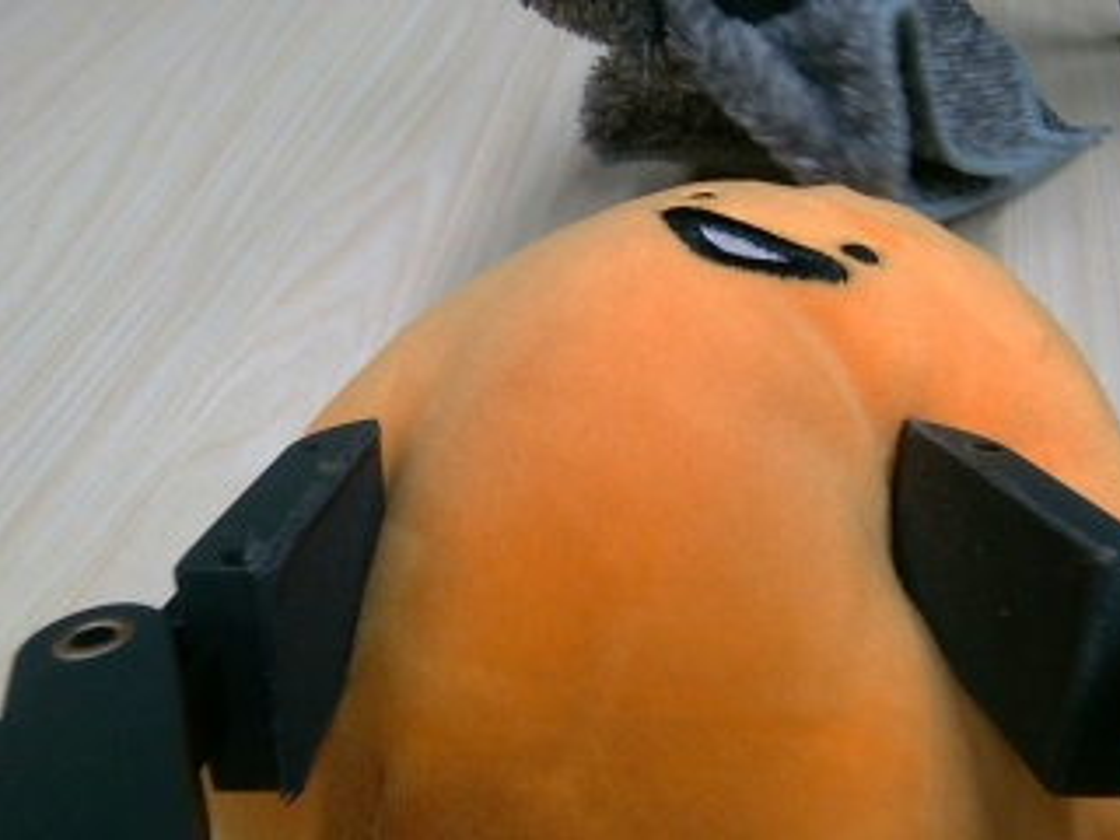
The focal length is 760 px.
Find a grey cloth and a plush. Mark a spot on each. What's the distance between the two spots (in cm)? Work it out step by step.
Grey cloth: pixel (873, 96), depth: about 20.2 cm
Plush: pixel (649, 670), depth: about 8.6 cm
Gap across the image: about 13.5 cm
Depth gap = 20.2 - 8.6 = 11.6 cm
Distance = sqrt(gap across the image^2 + depth gap^2) = sqrt(13.5^2 + 11.6^2) = 17.8 cm
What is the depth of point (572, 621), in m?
0.09
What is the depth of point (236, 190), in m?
0.26
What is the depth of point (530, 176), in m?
0.26
